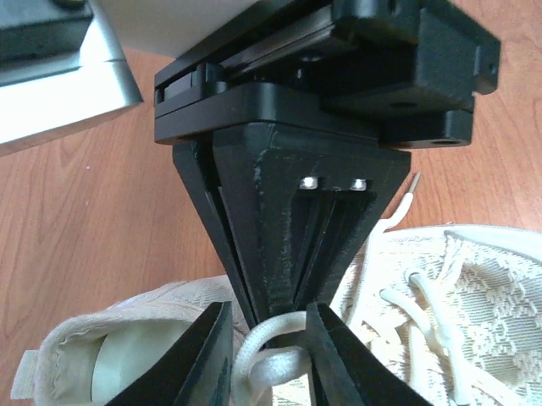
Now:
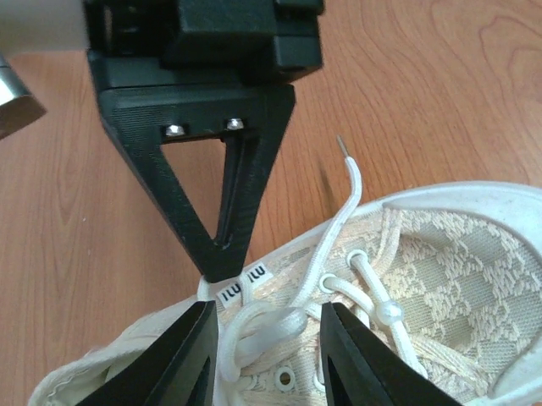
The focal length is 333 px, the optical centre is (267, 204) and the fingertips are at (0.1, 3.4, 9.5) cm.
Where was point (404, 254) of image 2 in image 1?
[456, 283]
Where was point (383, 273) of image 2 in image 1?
[442, 296]
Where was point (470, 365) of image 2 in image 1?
[520, 403]
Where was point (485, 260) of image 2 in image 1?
[540, 307]
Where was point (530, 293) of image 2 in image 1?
out of view
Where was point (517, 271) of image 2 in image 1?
out of view
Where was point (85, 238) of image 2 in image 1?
[86, 187]
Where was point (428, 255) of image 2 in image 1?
[478, 290]
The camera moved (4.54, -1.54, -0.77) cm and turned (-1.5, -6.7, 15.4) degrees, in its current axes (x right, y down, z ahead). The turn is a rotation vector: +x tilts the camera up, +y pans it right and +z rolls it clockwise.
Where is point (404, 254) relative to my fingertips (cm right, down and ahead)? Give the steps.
Match in image 1: (456, 283)
Lens distortion: small
With the camera's turn undone = (456, 283) rotated by (1.5, 6.7, -15.4) degrees = (525, 218)
Parallax in x = 525 - 404 = 121 px
Pixels from centre = 525 - 267 = 258 px
Depth = (focal length * move right - pixels from centre * move ahead) / parallax = (333 * 4.54 - 258 * (-0.77)) / 121 = (1511.82 - (-198.66)) / 121 = 1710.48 / 121 = 14.1 cm
Right of the camera = (x - centre x) * depth / focal length = (404 - 267) * 14.1 / 333 = 5.8 cm
Down from the camera = (y - centre y) * depth / focal length = (254 - 204) * 14.1 / 333 = 2.1 cm
Offset = (right, down, depth) - fingertips = (5.8, 2.1, 14.1) - (0.1, 3.4, 9.5) = (5.7, -1.3, 4.6) cm
Is that point where the fingertips would close? no
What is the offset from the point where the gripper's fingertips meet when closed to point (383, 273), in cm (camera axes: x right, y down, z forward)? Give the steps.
Match in image 1: (442, 296)
Lens distortion: small
With the camera's turn undone = (442, 296) rotated by (1.5, 6.7, -15.4) degrees = (513, 235)
Parallax in x = 513 - 383 = 130 px
Pixels from centre = 513 - 267 = 246 px
Depth = (focal length * move right - pixels from centre * move ahead) / parallax = (333 * 4.54 - 246 * (-0.77)) / 130 = (1511.82 - (-189.42)) / 130 = 1701.24 / 130 = 13.1 cm
Right of the camera = (x - centre x) * depth / focal length = (383 - 267) * 13.1 / 333 = 4.6 cm
Down from the camera = (y - centre y) * depth / focal length = (273 - 204) * 13.1 / 333 = 2.7 cm
Offset = (right, down, depth) - fingertips = (4.6, 2.7, 13.1) - (0.1, 3.4, 9.5) = (4.5, -0.7, 3.6) cm
Is that point where the fingertips would close? no
